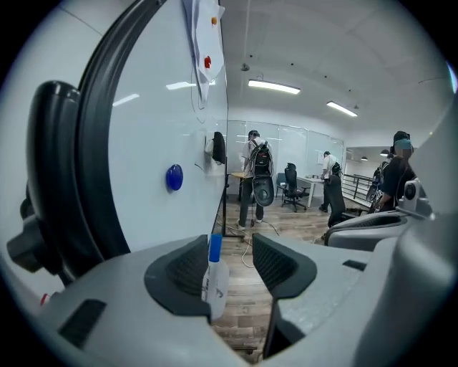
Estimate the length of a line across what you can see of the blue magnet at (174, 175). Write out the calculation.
Real span ≈ 2.8 cm
Edges: (174, 164), (174, 191)
Span in pixels = 191 - 164 = 27 px
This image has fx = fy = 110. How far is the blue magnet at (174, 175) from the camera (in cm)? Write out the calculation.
Depth = focal length × real span / span in pixels = 110 × 2.8 / 27 = 11.4 cm
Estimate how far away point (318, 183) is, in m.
2.374
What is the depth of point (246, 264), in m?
1.064
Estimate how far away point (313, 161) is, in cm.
300.1
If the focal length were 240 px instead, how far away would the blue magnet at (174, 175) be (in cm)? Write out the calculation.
Depth = focal length × real span / span in pixels = 240 × 2.8 / 27 = 24.9 cm
